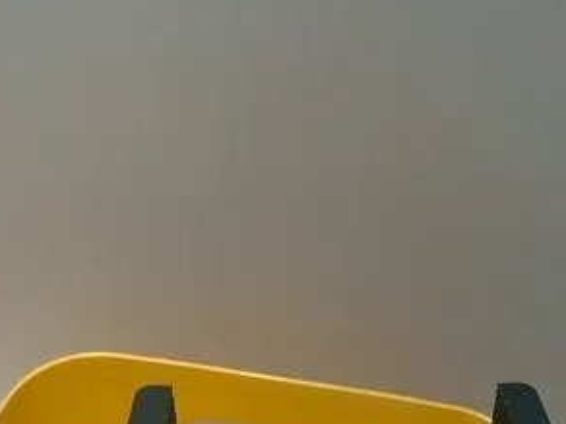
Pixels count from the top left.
depth reading for the point at (111, 372)	300 mm
the point at (367, 235) distance to camera	310 mm
distance between the point at (278, 12) and the point at (111, 372)	152 mm
the point at (369, 219) distance to camera	306 mm
